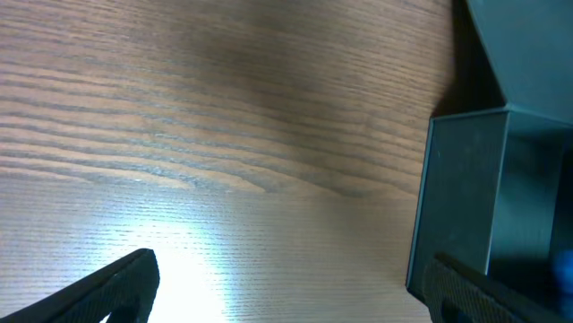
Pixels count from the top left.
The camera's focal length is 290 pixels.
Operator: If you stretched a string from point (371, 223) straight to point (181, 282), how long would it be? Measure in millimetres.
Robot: 182 millimetres.
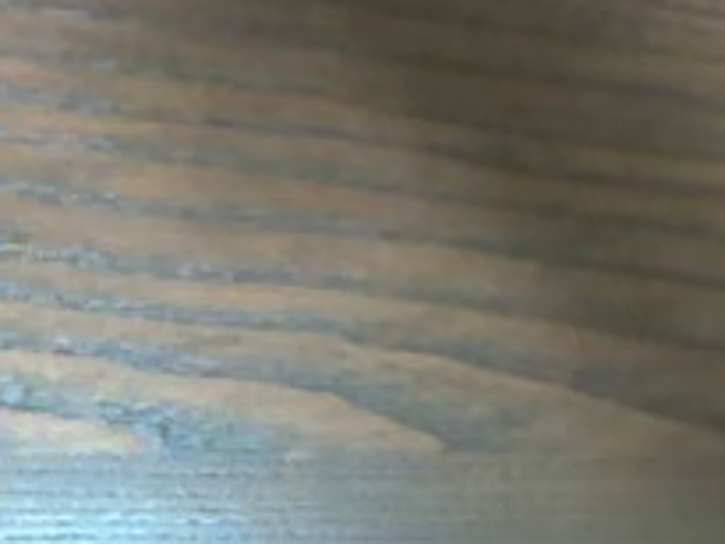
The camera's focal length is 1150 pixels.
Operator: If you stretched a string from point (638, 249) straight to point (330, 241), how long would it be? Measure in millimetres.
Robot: 71 millimetres.
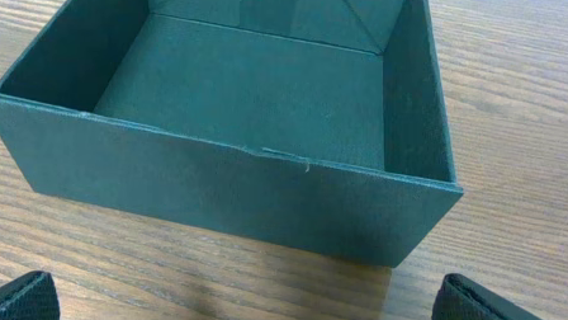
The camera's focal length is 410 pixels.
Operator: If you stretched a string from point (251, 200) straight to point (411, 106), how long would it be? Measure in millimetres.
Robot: 108 millimetres.
